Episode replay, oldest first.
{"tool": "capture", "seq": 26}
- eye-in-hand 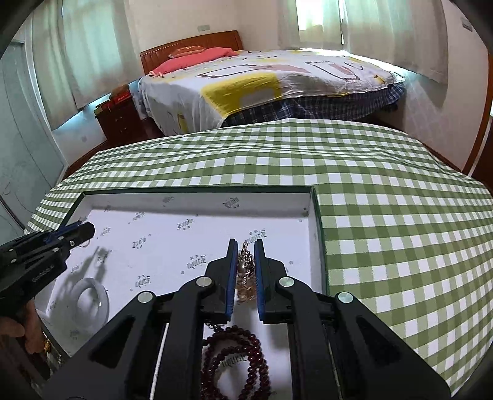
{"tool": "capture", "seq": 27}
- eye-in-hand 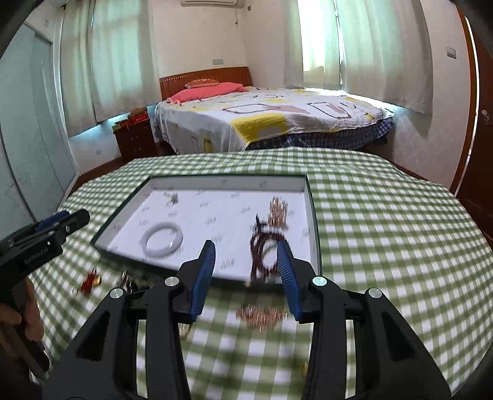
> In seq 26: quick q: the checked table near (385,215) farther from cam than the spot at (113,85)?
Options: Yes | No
No
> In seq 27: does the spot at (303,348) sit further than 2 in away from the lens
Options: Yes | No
Yes
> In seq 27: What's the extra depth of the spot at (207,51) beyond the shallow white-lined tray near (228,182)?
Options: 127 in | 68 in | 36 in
68 in
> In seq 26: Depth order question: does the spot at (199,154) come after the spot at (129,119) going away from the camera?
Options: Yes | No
No
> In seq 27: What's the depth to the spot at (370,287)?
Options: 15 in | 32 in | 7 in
7 in
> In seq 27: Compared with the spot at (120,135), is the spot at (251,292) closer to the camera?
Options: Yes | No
Yes
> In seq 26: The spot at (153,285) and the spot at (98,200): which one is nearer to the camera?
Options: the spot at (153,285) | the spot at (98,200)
the spot at (153,285)
